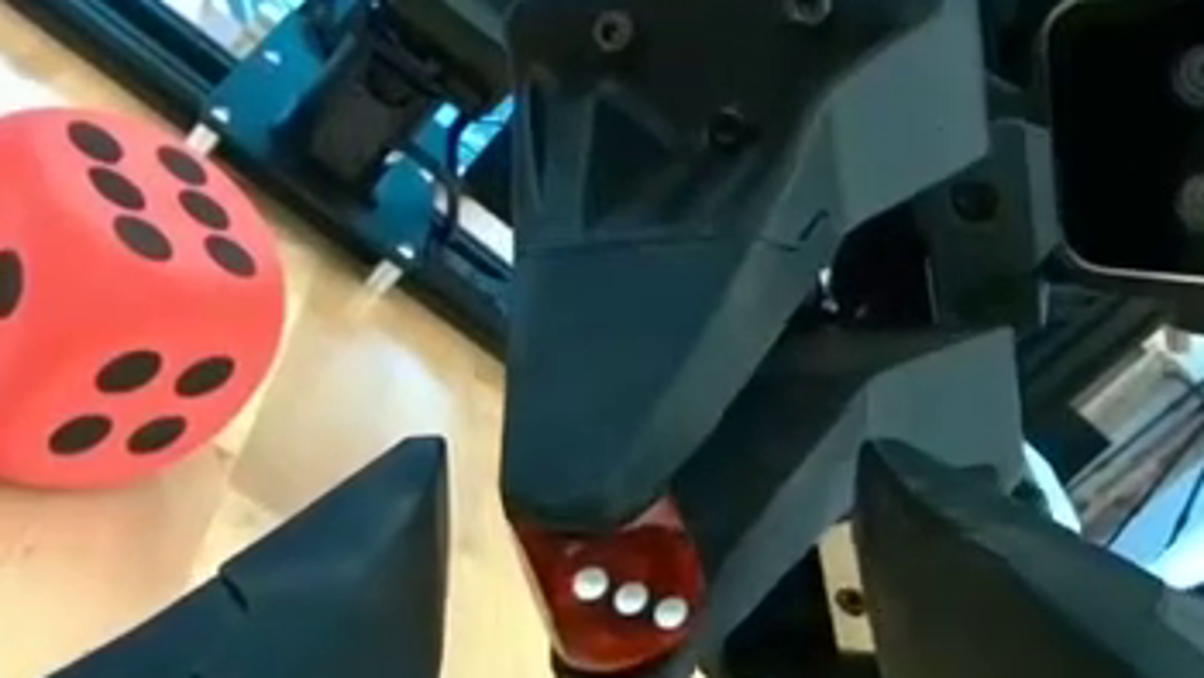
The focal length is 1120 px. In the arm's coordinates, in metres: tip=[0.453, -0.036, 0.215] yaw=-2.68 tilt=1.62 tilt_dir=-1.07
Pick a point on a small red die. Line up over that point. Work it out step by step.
Small red die: pixel (610, 600)
Where the gripper would land: (642, 488)
Error right in the picture ≈ 0.007 m (as if seen from straight overhead; perspective puts the point's pixel left of the landing spot)
Error up in the picture ≈ 0.000 m
Picture right, in the arm's axes = (cos(yaw), sin(yaw)) = (cos(-2.68), sin(-2.68)) = (-0.895, -0.445)
Picture up, in the arm's axes = (-sin(yaw), cos(yaw)) = (0.445, -0.895)
Move = error right * picture right + error up * picture up = 0.007 * (-0.895, -0.445) + 0.000 * (0.445, -0.895) = (-0.006, -0.003) m
Goal = tip + move = (0.453, -0.036) + (-0.006, -0.003) = (0.447, -0.039) m
Distance to move = sqrt((-0.006)^2 + (-0.003)^2) = 0.007 m
Lined up before moving (within 0.02 m)? 0.007 < 0.02, so yes
